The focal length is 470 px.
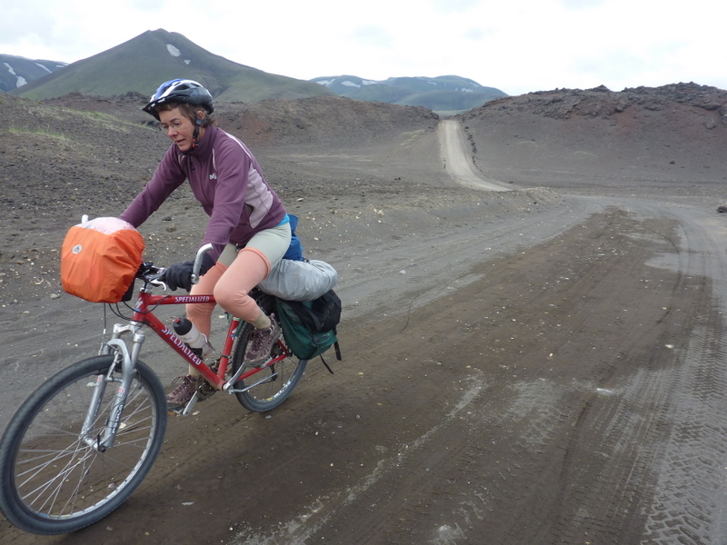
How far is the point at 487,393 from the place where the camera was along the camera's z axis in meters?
3.79

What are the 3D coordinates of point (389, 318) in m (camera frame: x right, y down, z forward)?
(0.29, 0.52, 5.30)

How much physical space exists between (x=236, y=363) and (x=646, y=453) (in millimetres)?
2750

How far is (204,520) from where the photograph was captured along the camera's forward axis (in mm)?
2498

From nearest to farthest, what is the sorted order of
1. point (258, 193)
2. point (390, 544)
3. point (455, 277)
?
1. point (390, 544)
2. point (258, 193)
3. point (455, 277)

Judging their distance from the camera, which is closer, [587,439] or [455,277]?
[587,439]

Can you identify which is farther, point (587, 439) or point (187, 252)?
point (187, 252)

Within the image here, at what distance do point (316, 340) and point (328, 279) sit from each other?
1.46 feet

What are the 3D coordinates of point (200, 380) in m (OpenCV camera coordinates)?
(-1.05, 0.69, 3.02)

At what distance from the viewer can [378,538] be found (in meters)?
2.41

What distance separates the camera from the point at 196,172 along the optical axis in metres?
2.83

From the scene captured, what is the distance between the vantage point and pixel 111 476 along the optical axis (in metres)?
2.71

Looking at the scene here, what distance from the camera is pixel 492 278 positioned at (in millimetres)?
6832

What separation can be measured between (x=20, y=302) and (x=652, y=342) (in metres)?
6.67

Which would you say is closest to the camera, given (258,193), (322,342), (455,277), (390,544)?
(390,544)

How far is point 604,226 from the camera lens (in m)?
11.5

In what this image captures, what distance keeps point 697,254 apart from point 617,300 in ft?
12.8

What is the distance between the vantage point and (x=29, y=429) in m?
2.17

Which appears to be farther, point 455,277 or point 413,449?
point 455,277

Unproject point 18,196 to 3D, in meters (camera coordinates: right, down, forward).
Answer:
(-6.68, -1.47, 9.09)

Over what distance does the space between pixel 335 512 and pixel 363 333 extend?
7.97 feet

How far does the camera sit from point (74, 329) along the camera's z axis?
15.3 ft

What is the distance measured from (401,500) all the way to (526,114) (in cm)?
4618
